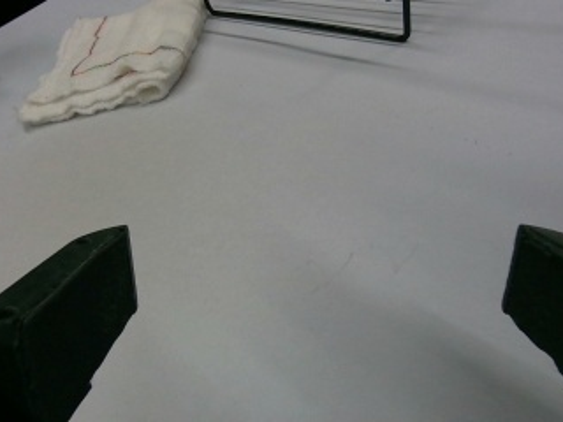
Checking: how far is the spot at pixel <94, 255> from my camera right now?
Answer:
7.5 cm
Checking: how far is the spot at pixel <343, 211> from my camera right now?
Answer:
17.1 cm
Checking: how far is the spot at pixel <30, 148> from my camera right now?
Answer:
28.5 cm
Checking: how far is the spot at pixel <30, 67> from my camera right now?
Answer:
39.4 cm
